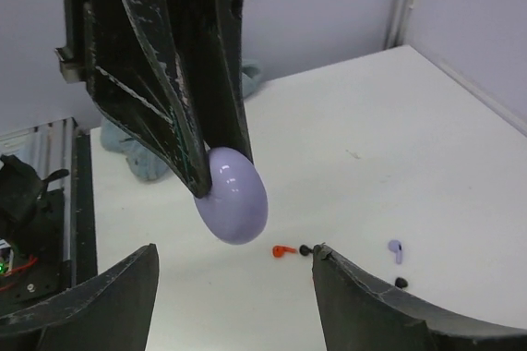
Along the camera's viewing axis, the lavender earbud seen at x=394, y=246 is 18.7in out.
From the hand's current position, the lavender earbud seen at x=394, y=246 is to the right.
